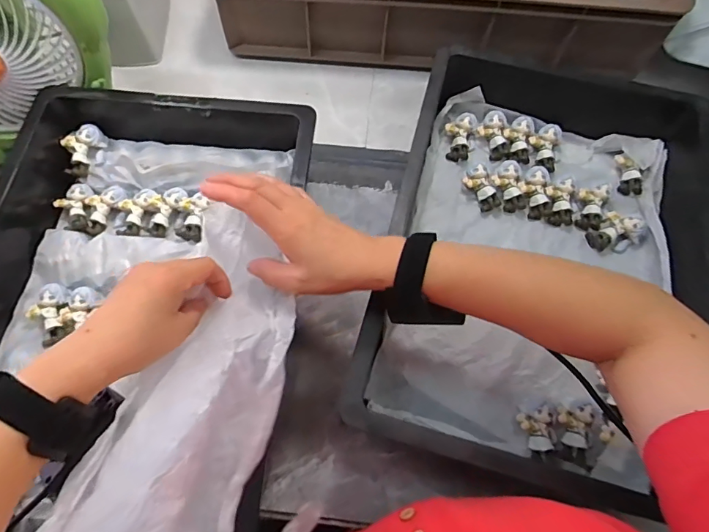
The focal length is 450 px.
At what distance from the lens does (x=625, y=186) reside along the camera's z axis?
1.725ft

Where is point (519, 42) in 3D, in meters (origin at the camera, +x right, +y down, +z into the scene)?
(0.208, -0.283, 0.573)

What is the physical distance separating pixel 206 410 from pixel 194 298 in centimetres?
10.7

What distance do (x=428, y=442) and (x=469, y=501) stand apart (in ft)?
0.171

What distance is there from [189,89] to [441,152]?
14.01 inches

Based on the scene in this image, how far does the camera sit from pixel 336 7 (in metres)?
0.556

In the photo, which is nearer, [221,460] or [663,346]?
[663,346]

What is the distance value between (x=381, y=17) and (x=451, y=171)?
21.3 cm

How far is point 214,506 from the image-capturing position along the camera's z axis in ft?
1.056

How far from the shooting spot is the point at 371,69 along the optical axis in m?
0.630

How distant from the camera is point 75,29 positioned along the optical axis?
445 millimetres

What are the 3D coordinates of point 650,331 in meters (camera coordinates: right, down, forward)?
(0.187, 0.041, 0.290)

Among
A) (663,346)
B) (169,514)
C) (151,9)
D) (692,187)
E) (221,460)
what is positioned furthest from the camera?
(151,9)

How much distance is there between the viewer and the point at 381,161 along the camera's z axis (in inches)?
22.71

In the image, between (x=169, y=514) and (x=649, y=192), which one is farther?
(x=649, y=192)

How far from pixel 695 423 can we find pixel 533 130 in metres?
0.406

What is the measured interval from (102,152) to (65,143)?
37 millimetres

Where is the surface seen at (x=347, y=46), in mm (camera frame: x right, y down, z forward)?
(-10, -297, 604)

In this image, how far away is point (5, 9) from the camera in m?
0.487

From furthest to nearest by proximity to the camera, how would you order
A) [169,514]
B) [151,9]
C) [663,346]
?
[151,9]
[663,346]
[169,514]

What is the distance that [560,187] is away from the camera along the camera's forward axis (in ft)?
1.707

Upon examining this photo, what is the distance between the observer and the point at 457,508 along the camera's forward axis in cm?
31.6

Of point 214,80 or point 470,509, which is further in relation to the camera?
point 214,80
